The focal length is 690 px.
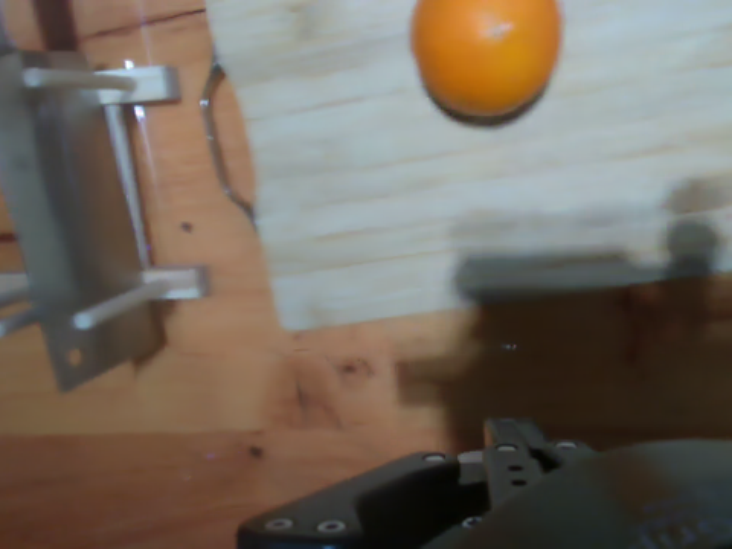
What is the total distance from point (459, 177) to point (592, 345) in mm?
134

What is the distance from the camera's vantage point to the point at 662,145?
380 mm

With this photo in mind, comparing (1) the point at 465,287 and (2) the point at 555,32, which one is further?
(1) the point at 465,287

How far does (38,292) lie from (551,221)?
281 mm

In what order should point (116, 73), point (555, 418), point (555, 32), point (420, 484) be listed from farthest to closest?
point (555, 418) > point (116, 73) > point (555, 32) > point (420, 484)

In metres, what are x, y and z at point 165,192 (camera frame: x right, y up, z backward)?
(-0.128, 0.052, -0.447)

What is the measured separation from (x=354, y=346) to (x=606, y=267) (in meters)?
0.164

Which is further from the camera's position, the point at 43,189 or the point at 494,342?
the point at 494,342

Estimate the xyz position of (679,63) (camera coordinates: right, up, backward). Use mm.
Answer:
(170, 114, -369)

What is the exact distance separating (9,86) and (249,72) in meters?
0.124

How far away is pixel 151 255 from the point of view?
0.456 meters

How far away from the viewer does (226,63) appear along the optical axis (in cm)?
40.8

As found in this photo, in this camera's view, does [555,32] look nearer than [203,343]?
Yes

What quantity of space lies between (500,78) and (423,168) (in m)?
0.093

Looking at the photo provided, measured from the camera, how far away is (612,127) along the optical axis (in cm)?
38.2

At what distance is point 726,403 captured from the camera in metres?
0.418

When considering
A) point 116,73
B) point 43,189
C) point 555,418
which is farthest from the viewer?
point 555,418

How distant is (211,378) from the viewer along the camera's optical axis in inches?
18.44

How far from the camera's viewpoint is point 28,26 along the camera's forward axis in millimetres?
440

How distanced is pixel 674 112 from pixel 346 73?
0.604 ft

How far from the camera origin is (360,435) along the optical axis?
46.1 centimetres

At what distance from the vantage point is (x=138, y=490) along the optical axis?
19.47 inches

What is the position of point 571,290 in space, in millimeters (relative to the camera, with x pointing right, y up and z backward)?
(123, -10, -410)
